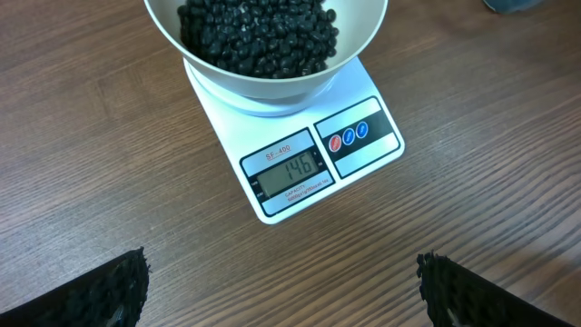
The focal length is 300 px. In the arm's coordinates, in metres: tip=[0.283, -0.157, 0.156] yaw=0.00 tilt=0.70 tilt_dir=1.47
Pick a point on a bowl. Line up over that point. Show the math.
Bowl: at (359, 14)
Where the gripper would land: (273, 247)
Gap right in the image ~ 0.061 m
Gap up in the image ~ 0.182 m
Image right, in the arm's axes = (cos(yaw), sin(yaw)) = (cos(0.00), sin(0.00)) = (1.000, 0.000)
Image up, in the arm's axes = (-sin(yaw), cos(yaw)) = (0.000, 1.000)
Move = gap right * image right + gap up * image up = 0.061 * (1.000, 0.000) + 0.182 * (0.000, 1.000) = (0.061, 0.182) m
New position = tip + move = (0.283, -0.157) + (0.061, 0.182) = (0.344, 0.025) m
Length of the move = sqrt(0.061**2 + 0.182**2) = 0.192 m
Lined up before the move (within 0.02 m)? 0.192 >= 0.02, so no
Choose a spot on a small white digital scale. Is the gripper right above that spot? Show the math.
Small white digital scale: at (301, 153)
Where the gripper would land: (273, 247)
Gap right in the image ~ 0.022 m
Gap up in the image ~ 0.080 m
Image right, in the arm's axes = (cos(yaw), sin(yaw)) = (cos(0.00), sin(0.00)) = (1.000, 0.000)
Image up, in the arm's axes = (-sin(yaw), cos(yaw)) = (0.000, 1.000)
Move = gap right * image right + gap up * image up = 0.022 * (1.000, 0.000) + 0.080 * (0.000, 1.000) = (0.022, 0.080) m
New position = tip + move = (0.283, -0.157) + (0.022, 0.080) = (0.305, -0.077) m
Length of the move = sqrt(0.022**2 + 0.080**2) = 0.083 m
Lined up (within 0.02 m)? 0.083 >= 0.02, so no
